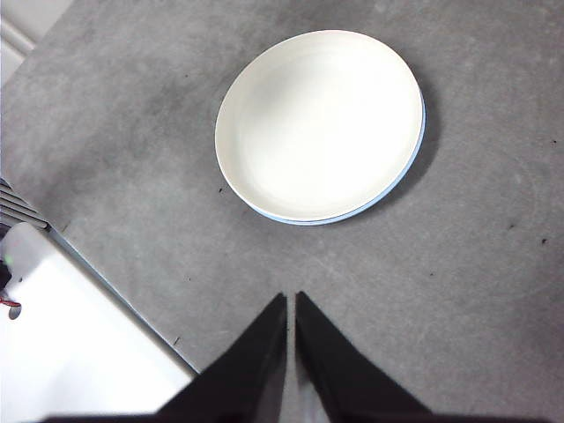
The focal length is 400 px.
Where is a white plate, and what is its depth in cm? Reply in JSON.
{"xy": [322, 123], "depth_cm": 40.7}
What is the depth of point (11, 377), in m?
0.433
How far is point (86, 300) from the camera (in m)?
0.435
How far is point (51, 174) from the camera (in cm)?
53.3
